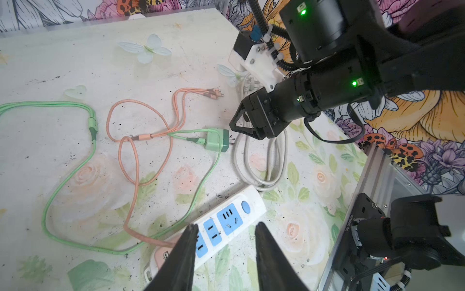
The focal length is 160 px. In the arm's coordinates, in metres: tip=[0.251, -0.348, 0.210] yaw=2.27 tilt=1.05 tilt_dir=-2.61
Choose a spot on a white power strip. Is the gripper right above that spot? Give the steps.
White power strip: at (221, 223)
Where the gripper would land: (189, 244)
Error right in the picture ≈ 0.045 m
Error up in the picture ≈ 0.025 m
Picture right, in the arm's axes = (cos(yaw), sin(yaw)) = (cos(2.27), sin(2.27)) = (-0.644, 0.765)
Picture up, in the arm's axes = (-sin(yaw), cos(yaw)) = (-0.765, -0.644)
Move = error right × picture right + error up × picture up = 0.045 × (-0.644, 0.765) + 0.025 × (-0.765, -0.644) = (-0.048, 0.018) m
New position = tip + move = (0.251, -0.348) + (-0.048, 0.018) = (0.203, -0.330) m
Length of the move = √((-0.048)² + 0.018²) = 0.051 m
Lined up (within 0.02 m)? 0.051 ≥ 0.02, so no
